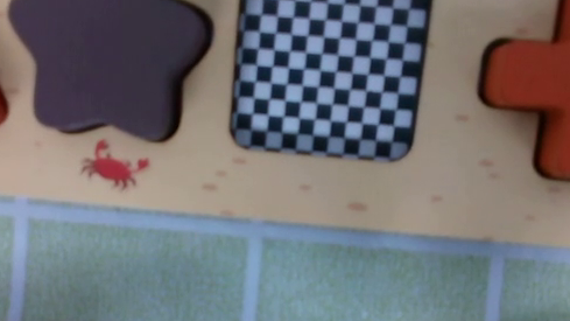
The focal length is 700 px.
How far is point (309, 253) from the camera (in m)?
0.152
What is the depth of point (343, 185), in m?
0.141
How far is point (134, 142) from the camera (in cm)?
14.1
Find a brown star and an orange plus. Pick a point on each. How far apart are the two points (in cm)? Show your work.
Brown star: pixel (108, 44), depth ≈ 13.3 cm
Orange plus: pixel (568, 72), depth ≈ 12.6 cm
Difference across the image ≈ 8.3 cm
Depth difference = 13.3 - 12.6 = 0.7 cm
Straight-line distance = √(difference across the image² + depth difference²) = √(8.3² + 0.7²) = 8.3 cm
